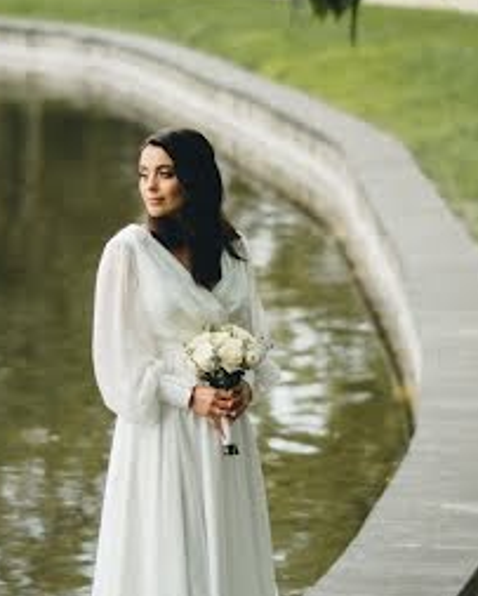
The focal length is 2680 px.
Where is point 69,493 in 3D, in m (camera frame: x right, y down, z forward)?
(-0.80, 0.93, 12.70)

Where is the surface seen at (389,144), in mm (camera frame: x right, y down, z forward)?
(1246, -1267, 22219)

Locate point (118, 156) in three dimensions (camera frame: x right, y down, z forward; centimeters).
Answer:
(-113, -133, 2521)

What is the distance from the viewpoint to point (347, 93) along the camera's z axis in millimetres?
27740

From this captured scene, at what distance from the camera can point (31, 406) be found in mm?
14567

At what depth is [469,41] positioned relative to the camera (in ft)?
99.2

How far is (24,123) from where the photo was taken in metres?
27.8

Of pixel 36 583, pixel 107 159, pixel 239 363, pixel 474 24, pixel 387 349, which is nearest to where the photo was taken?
pixel 239 363

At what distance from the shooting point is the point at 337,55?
3027 centimetres

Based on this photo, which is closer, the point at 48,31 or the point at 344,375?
the point at 344,375

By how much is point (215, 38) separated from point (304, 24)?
226cm

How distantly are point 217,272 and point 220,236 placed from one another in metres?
0.10

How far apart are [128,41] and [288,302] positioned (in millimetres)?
15004

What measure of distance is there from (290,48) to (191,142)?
24.8m

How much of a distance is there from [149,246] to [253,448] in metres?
0.62

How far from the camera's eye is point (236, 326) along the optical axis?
23.4 ft

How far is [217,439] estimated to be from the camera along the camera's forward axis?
7.05 meters

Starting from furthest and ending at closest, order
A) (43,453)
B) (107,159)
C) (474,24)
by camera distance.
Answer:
(474,24) > (107,159) > (43,453)

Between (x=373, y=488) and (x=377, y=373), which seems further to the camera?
(x=377, y=373)

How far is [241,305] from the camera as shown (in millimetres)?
7286

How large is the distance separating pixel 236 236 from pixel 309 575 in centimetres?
411

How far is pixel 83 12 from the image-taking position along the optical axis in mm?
38296

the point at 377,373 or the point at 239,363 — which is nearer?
the point at 239,363
